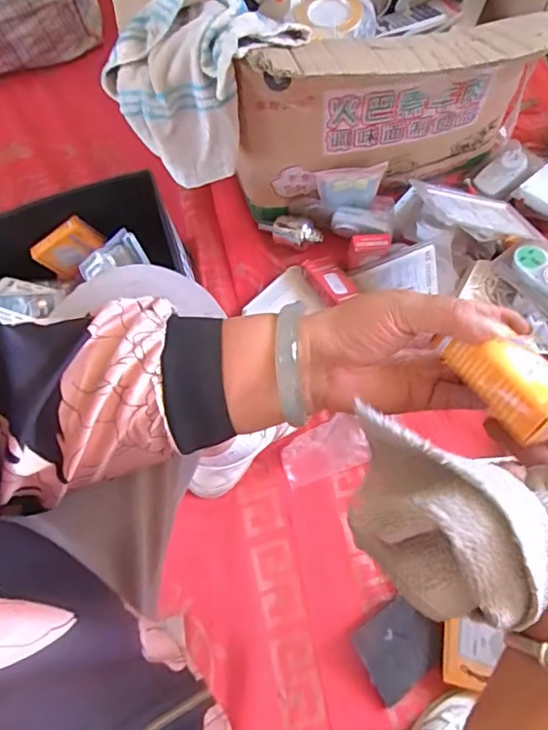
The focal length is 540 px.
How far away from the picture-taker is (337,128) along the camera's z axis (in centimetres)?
74.7

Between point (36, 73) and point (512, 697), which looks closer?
point (512, 697)

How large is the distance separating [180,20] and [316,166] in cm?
27.4

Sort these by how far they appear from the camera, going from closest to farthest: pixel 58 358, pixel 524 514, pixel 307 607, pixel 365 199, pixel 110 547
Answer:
1. pixel 524 514
2. pixel 58 358
3. pixel 110 547
4. pixel 307 607
5. pixel 365 199

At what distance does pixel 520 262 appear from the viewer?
2.611 ft

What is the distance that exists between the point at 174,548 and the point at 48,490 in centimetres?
48.5

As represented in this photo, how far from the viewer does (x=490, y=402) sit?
0.286m

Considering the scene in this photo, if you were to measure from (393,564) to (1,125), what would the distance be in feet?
3.670

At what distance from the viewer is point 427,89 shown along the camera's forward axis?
27.68 inches

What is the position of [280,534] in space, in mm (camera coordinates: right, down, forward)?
(14, 229, 789)

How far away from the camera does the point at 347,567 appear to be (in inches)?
30.38

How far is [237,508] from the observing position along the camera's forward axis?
0.802 meters

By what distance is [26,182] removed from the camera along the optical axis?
3.599ft

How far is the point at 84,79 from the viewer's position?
111.5cm

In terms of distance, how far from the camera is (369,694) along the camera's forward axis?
2.361ft

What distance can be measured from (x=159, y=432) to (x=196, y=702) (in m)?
0.135

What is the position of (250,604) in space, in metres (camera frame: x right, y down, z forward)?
(-0.024, 0.308, 0.765)

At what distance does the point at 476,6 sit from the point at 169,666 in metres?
0.972

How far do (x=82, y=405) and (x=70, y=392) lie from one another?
0.46 inches

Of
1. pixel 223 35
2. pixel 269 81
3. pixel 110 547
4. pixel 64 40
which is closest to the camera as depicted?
pixel 110 547

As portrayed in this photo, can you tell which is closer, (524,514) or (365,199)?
(524,514)

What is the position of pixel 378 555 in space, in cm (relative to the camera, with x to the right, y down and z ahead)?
(5.6, 9.7, 29.1)
